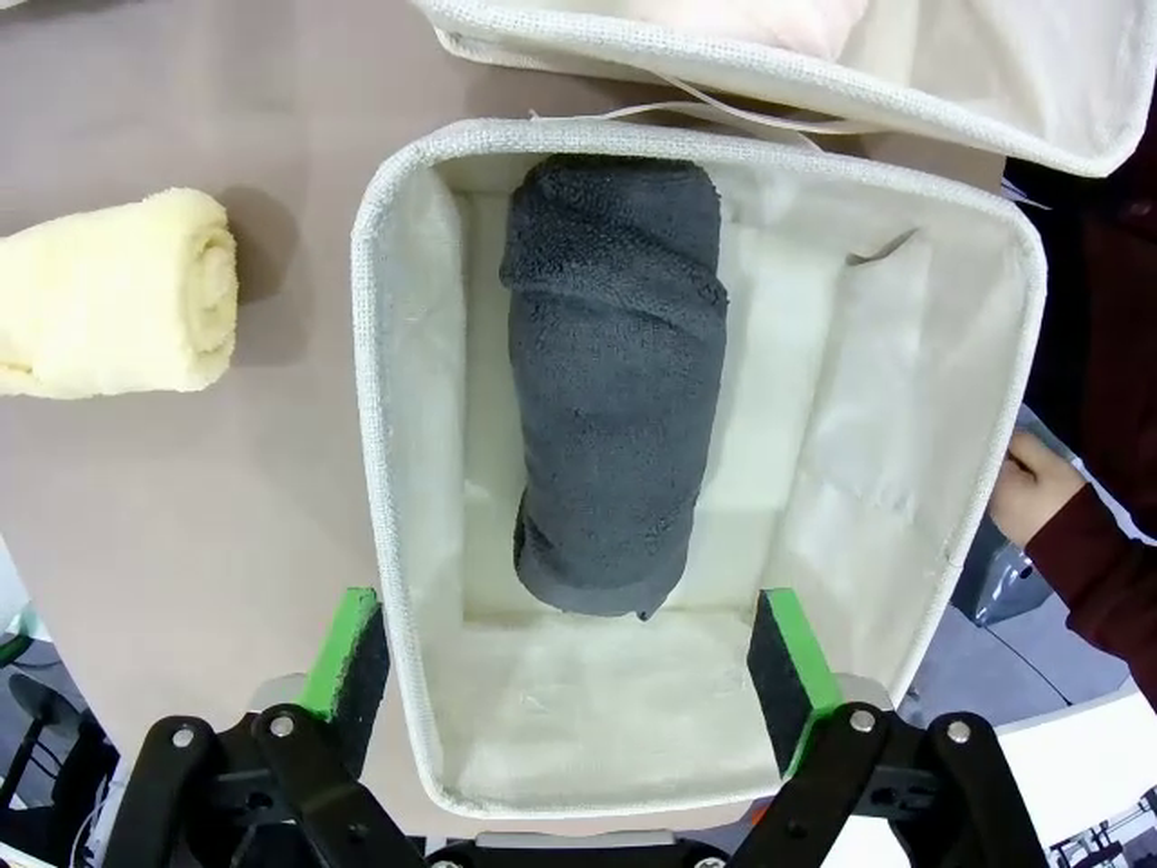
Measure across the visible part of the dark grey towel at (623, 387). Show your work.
Real span ~ 7.7 cm
Edges: (515, 383), (719, 391)
Span in pixels = sqrt((719 - 515)**2 + (391 - 383)**2) = 204 px
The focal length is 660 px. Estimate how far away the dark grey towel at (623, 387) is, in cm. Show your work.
Distance = focal length * real span / span in pixels = 660 * 7.7 / 204 = 24.9 cm
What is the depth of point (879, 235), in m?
0.265
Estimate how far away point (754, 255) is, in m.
0.283
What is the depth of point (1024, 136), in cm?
13.7
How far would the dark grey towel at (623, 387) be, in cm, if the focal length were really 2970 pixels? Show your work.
Distance = focal length * real span / span in pixels = 2970 * 7.7 / 204 = 112.1 cm
